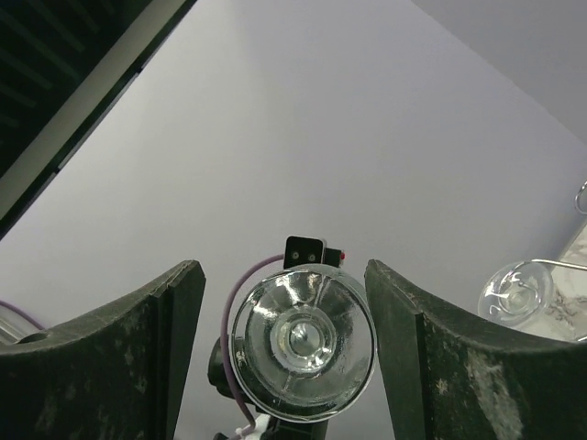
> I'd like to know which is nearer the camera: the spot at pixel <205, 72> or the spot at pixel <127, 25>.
spot at pixel <205, 72>
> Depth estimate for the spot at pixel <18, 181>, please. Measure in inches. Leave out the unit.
90.7
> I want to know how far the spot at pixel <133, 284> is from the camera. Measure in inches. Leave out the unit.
28.1
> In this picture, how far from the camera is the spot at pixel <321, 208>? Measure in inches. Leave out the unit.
29.4
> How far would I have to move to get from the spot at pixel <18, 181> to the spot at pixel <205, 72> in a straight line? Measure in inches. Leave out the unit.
89.0
